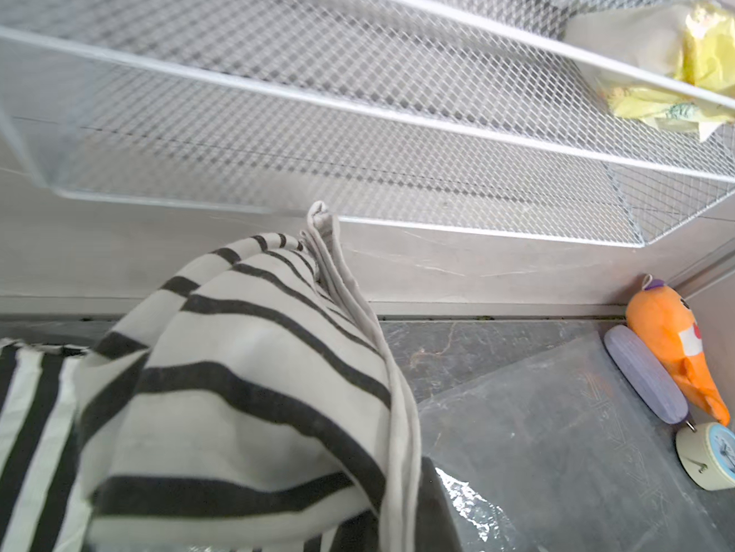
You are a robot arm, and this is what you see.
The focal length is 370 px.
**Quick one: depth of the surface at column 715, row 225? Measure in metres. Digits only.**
0.535

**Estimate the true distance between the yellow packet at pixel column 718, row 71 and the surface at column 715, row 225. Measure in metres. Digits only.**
0.508

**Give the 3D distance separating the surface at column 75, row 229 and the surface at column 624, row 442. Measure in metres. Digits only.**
0.730

